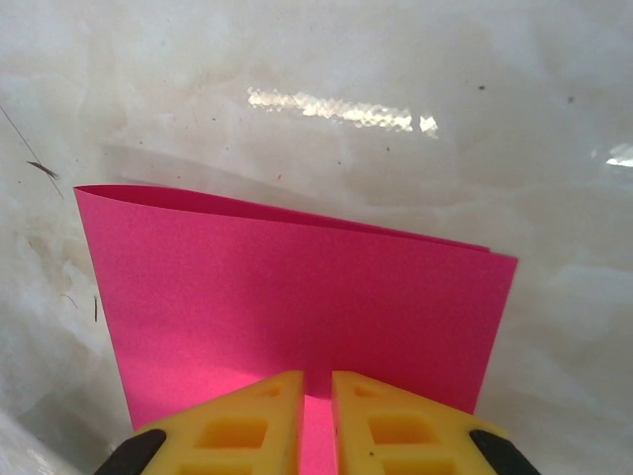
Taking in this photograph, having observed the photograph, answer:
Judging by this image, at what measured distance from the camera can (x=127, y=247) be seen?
98 millimetres

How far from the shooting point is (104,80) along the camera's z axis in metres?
0.089

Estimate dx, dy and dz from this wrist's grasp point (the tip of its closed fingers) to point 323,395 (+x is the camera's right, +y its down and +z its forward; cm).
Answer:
(0.1, 0.1, -0.1)

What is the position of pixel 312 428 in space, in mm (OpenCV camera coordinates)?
(-1, 47, 98)

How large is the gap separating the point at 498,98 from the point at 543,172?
0.014 m

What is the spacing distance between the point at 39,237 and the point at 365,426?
0.371ft

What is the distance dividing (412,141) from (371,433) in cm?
5.1

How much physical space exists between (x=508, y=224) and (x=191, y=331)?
0.257 feet

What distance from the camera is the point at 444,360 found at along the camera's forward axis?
3.08 inches

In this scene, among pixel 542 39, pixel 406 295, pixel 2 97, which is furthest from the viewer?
pixel 2 97

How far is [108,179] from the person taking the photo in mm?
99

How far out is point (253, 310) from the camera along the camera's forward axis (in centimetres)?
9.1

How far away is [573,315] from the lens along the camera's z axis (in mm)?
67

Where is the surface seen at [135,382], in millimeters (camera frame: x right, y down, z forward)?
(-55, 43, 118)

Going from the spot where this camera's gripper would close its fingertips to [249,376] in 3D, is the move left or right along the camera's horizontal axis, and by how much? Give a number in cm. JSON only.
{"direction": "left", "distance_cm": 1.8}

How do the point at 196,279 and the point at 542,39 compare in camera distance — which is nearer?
the point at 542,39

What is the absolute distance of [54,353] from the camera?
0.139m

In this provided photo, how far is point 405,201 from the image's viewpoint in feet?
0.235

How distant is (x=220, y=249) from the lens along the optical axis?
8.8 centimetres

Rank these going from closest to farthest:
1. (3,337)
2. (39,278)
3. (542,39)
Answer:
(542,39) < (39,278) < (3,337)

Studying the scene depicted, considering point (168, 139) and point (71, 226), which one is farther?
point (71, 226)

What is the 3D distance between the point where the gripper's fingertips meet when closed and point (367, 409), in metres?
0.025

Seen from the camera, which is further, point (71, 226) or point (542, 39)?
point (71, 226)

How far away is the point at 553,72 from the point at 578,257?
30mm

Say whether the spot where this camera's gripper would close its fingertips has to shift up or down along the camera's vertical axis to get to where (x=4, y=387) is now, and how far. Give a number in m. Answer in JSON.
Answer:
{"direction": "down", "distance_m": 0.027}

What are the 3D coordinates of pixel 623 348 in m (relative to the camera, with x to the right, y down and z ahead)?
(0.052, 0.018, 0.065)

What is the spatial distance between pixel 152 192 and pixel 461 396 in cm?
8.3
